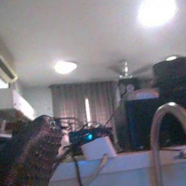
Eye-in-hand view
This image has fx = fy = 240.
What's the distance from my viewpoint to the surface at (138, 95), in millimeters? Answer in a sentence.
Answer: The surface at (138, 95) sits 691 millimeters from the camera.
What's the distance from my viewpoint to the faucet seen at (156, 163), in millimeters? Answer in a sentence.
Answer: The faucet seen at (156, 163) sits 486 millimeters from the camera.
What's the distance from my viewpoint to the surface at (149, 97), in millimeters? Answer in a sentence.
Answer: The surface at (149, 97) sits 683 millimeters from the camera.
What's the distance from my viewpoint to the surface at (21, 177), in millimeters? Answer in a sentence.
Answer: The surface at (21, 177) sits 69 millimeters from the camera.
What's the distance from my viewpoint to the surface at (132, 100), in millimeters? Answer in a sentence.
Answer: The surface at (132, 100) sits 673 millimeters from the camera.
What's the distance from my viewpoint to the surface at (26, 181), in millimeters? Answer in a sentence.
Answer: The surface at (26, 181) sits 71 millimeters from the camera.
